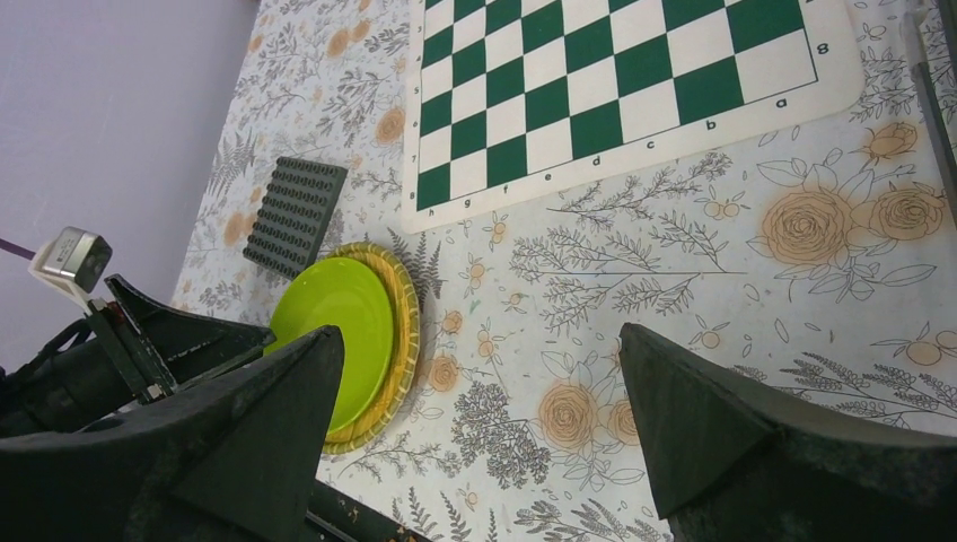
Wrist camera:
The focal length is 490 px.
Taking the gripper as zero, is the grey studded baseplate's sideways error toward the camera's left or right?
A: left
B: right
A
After mirroring the image left-to-right, is the grey studded baseplate on the right or left side?
A: left
B: right
B
